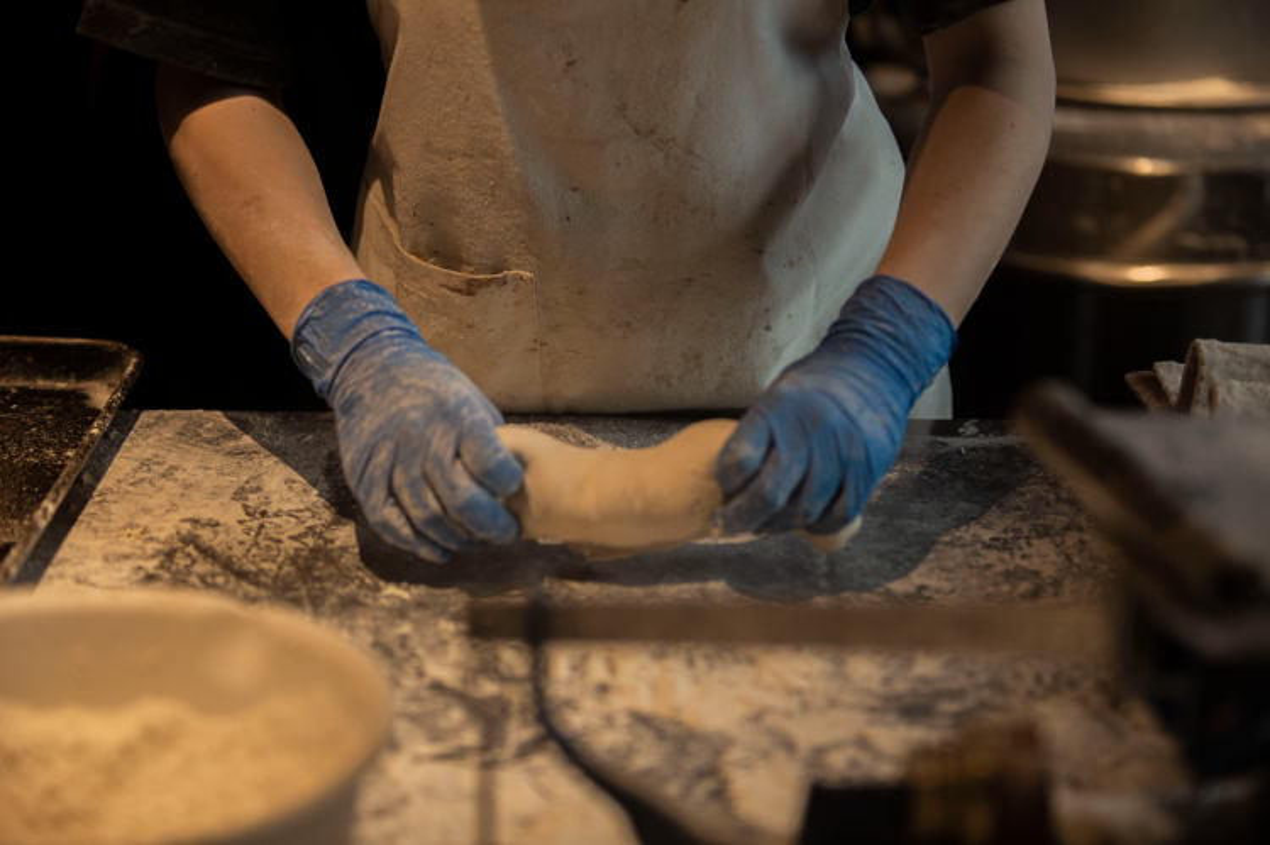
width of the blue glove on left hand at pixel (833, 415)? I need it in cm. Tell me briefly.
Approximately 8.3cm.
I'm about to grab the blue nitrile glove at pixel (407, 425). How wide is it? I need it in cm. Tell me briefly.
About 9.0cm, judging by the image.
